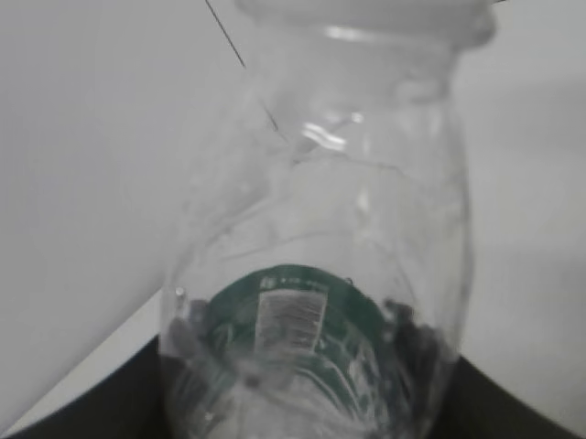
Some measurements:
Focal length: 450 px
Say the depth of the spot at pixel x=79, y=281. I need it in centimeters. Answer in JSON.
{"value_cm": 43.1}
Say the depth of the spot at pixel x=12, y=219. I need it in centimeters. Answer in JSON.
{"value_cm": 38.3}
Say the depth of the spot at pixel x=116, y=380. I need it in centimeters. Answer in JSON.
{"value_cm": 8.0}
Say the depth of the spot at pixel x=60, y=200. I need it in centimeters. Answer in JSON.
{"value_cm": 41.2}
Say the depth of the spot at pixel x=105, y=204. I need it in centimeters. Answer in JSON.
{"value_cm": 44.3}
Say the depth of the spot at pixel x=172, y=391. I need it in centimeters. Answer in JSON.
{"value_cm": 8.4}
